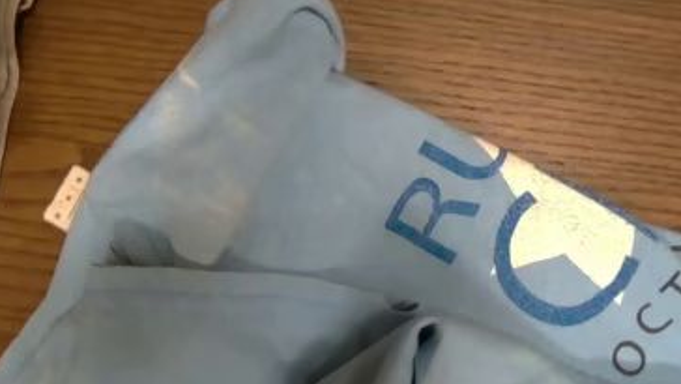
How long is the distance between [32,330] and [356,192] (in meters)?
0.147

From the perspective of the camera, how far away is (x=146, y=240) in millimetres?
248

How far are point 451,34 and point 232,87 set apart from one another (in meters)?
0.093

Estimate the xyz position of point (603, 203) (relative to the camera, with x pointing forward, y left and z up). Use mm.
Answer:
(251, -108, -5)

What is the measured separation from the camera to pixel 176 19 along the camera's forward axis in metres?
0.258

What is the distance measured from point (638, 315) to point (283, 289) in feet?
0.489

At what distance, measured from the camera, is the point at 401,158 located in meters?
0.250

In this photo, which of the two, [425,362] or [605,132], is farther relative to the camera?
[605,132]

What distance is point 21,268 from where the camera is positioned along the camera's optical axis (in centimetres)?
25.2

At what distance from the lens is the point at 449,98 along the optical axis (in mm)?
258

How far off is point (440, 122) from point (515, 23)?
2.08 inches

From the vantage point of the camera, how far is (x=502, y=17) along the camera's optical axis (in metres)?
0.260

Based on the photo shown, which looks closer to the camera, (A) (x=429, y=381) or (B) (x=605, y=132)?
(A) (x=429, y=381)

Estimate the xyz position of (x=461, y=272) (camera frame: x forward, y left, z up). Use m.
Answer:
(0.250, -0.050, -0.033)

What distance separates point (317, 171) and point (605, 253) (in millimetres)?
123

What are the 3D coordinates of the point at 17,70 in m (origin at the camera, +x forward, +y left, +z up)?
(0.252, 0.133, 0.050)

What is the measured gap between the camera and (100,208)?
24.4 cm

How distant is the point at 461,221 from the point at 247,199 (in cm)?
8.8

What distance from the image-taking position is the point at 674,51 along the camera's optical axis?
0.260 m

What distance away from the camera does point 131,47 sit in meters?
0.257
